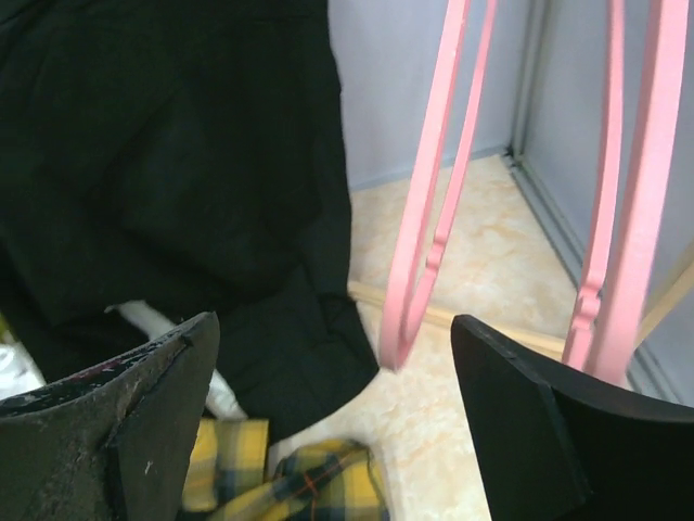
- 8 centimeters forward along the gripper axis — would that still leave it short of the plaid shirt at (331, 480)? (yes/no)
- No
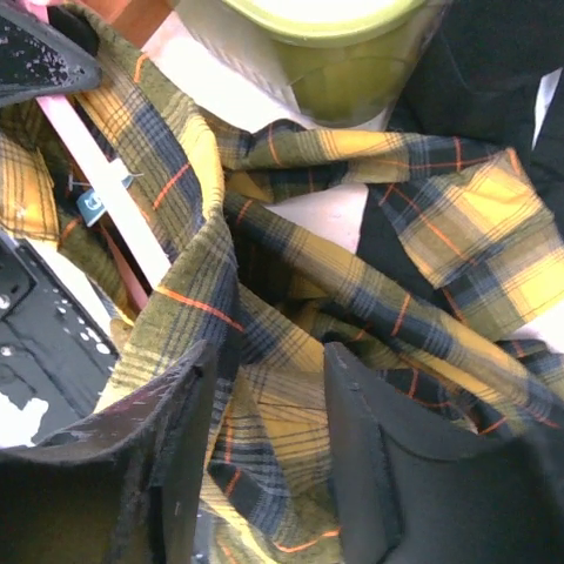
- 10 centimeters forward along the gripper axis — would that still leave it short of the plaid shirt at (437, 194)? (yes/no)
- Yes
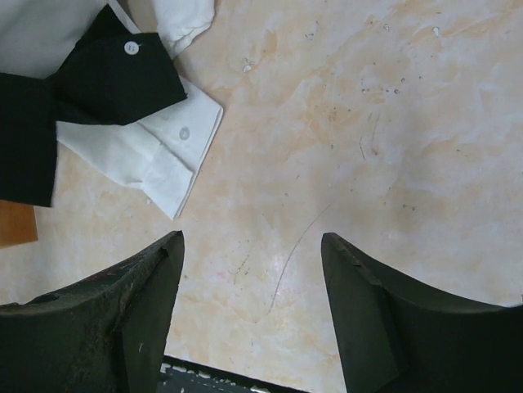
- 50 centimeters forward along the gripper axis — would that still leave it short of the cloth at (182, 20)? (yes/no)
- No
